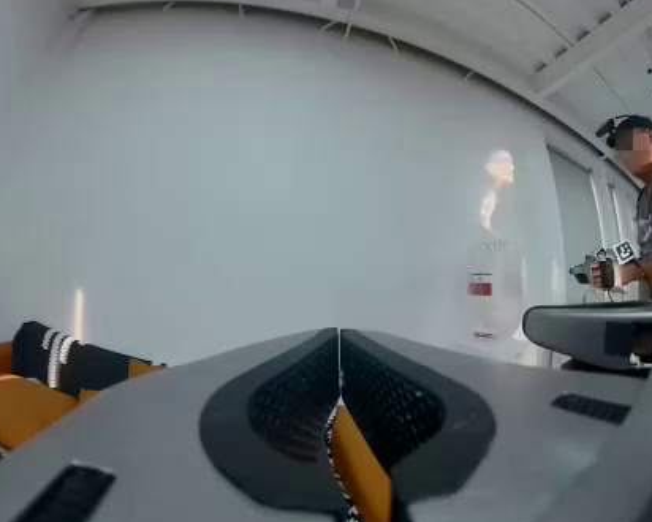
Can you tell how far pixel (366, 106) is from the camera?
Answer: 123.2 centimeters
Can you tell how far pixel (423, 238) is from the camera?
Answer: 124.8 centimeters
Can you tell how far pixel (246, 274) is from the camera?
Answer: 104.8 centimeters
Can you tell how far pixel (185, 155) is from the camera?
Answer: 100.5 centimeters
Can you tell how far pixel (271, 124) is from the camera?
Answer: 110.4 centimeters
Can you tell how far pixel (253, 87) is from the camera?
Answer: 109.1 centimeters
